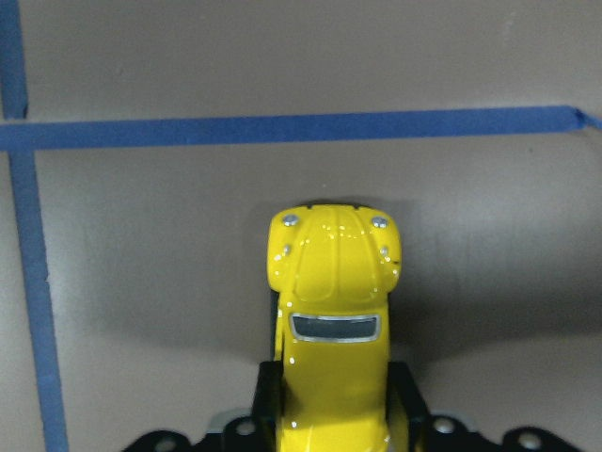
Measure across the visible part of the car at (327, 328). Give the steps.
True size ≈ 3.9 cm
Edge pixels: (275, 328), (388, 328)
Size in the image = 388 - 275 = 113 px
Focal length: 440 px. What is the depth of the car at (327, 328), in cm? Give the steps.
Depth = focal length · true size / size in the image = 440 · 3.9 / 113 = 15.2 cm
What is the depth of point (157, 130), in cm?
16.9
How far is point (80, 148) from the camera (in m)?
0.169
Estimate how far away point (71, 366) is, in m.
0.182
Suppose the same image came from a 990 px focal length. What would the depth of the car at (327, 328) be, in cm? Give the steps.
Depth = focal length · true size / size in the image = 990 · 3.9 / 113 = 34.2 cm
